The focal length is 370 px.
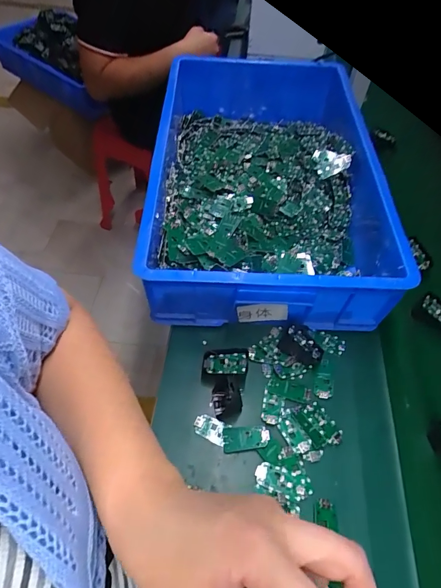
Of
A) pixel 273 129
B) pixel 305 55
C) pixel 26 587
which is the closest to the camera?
pixel 26 587

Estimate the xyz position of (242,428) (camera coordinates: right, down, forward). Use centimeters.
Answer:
(3.2, 19.2, 53.0)

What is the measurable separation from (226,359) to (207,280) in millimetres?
135

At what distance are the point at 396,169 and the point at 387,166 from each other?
0.03m

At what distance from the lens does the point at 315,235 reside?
0.73 metres

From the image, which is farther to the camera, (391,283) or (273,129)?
(273,129)

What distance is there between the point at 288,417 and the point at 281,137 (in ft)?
2.10

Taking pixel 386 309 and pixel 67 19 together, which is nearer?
pixel 386 309

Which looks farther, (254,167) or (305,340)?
(254,167)

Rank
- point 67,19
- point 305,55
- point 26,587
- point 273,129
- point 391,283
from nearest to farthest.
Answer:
point 26,587
point 391,283
point 273,129
point 305,55
point 67,19

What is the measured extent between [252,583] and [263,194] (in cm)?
65.5

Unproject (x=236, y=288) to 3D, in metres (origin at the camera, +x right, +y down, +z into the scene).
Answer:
(0.023, -0.007, 0.527)

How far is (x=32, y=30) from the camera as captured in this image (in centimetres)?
170.3

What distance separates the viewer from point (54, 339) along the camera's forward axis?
0.27 meters

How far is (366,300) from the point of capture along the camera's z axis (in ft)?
1.87

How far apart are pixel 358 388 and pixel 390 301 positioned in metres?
0.14

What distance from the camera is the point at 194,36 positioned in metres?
1.14

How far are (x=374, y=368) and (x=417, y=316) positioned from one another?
0.498 ft

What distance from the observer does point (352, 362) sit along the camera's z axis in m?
0.60

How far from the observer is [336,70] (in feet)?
3.23

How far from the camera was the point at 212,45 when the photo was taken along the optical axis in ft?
3.76

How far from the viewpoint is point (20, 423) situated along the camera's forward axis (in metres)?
0.18

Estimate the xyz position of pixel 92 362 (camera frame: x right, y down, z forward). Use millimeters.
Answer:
(-100, 54, 292)
